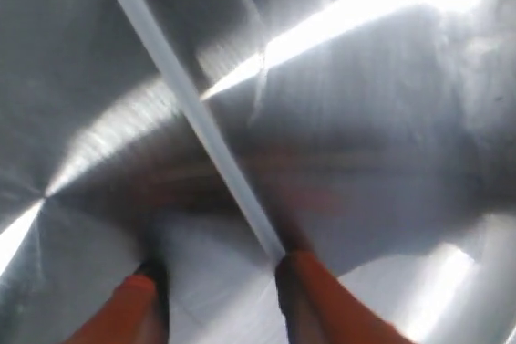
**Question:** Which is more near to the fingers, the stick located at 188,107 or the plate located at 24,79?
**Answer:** the stick

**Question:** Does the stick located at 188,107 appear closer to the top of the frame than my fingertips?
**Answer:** yes

